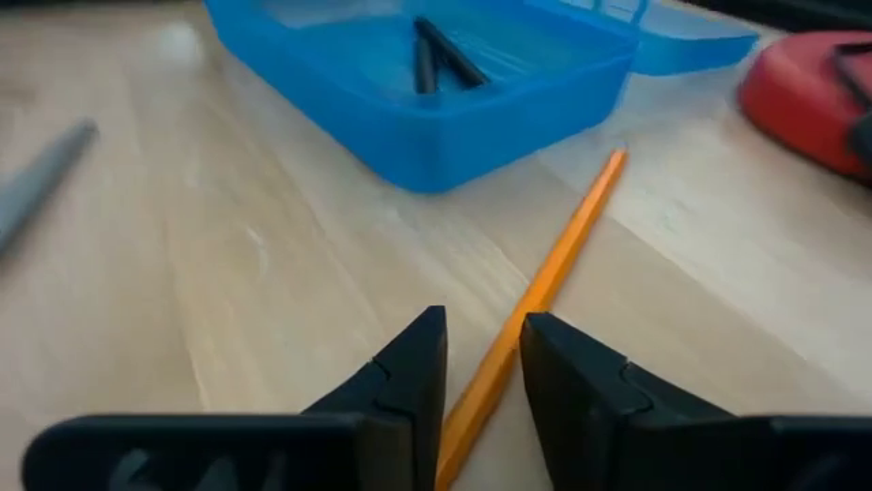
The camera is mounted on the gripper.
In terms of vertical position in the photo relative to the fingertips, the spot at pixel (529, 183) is further up.
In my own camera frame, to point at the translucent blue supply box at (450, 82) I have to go up.
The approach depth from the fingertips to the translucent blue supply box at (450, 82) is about 0.155 meters.
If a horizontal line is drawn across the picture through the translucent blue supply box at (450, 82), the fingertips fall below it.
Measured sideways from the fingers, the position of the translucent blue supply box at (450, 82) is 0.006 meters left.
